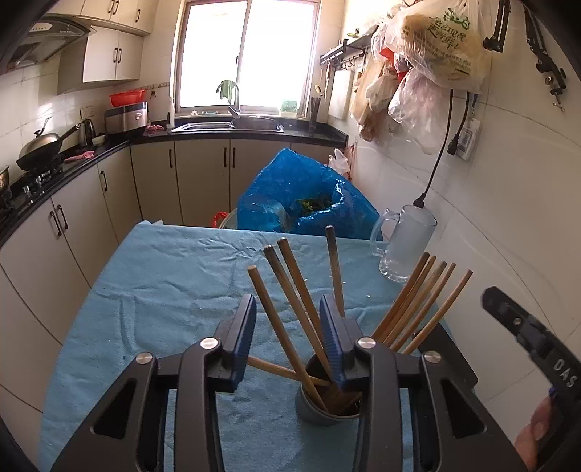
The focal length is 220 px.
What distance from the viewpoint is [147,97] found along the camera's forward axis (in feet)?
4.367

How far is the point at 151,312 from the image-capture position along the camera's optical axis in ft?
0.993

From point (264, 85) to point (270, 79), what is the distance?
0.260 ft

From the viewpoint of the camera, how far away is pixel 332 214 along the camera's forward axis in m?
0.579

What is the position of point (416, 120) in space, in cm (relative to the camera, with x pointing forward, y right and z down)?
(48.5, 36.2, -34.6)

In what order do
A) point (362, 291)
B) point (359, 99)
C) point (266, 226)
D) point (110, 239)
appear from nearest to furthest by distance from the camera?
point (362, 291) < point (266, 226) < point (359, 99) < point (110, 239)

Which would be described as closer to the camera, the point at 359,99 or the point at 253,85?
the point at 359,99

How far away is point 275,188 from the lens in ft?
2.332

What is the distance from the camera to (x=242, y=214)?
65.8 cm

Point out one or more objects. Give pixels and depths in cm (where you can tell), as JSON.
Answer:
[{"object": "blue plastic bag", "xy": [304, 203], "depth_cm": 79.8}, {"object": "grey utensil cup", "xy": [317, 412]}]

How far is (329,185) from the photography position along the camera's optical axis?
739 mm

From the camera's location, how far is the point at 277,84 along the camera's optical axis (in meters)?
1.532

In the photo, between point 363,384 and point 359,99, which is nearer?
point 363,384

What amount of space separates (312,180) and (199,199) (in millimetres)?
987

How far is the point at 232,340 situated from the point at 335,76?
177.1 centimetres

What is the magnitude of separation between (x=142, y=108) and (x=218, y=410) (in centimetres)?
165.5

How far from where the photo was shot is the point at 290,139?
125.6 cm

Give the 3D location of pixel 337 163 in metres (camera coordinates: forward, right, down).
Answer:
(1.105, 0.256, -0.420)
